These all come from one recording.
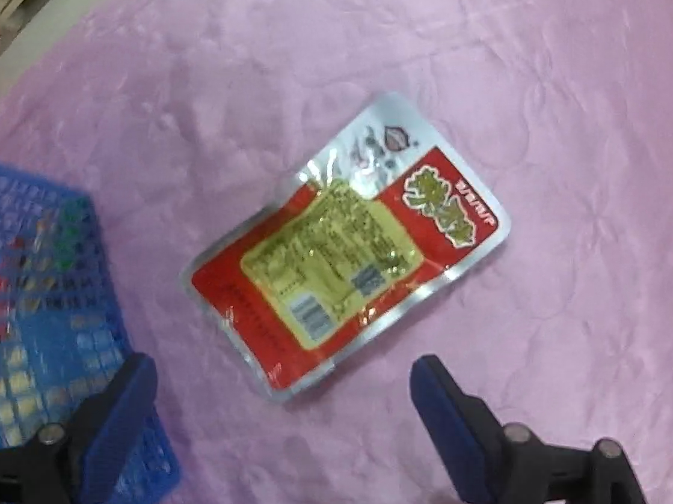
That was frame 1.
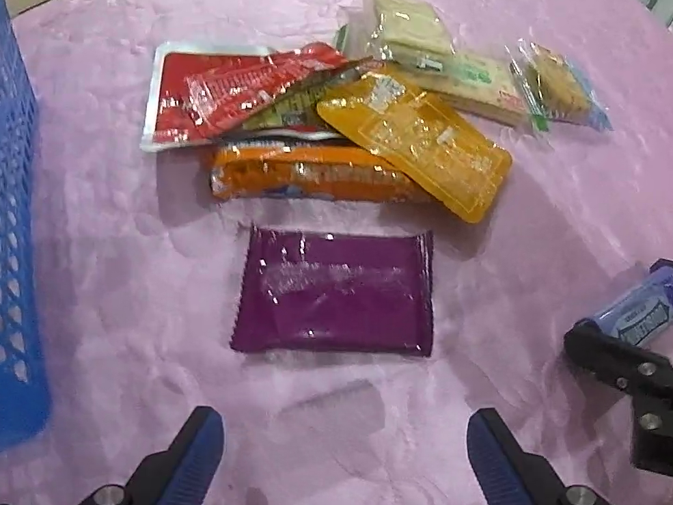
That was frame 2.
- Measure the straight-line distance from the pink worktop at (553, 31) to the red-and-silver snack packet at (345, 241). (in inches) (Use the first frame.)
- Around 6.4 inches, point to point.
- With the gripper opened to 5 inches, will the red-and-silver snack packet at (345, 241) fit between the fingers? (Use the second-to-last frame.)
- yes
